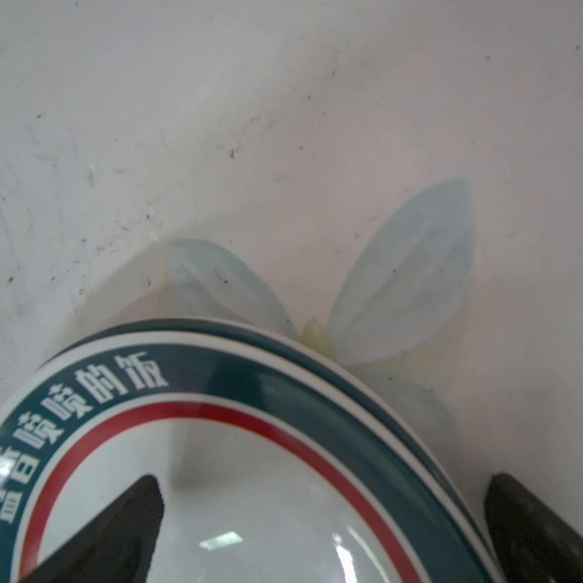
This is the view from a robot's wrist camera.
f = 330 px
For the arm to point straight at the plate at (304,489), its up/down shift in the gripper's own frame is 0.003 metres up.
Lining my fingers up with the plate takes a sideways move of 0.004 metres to the left.
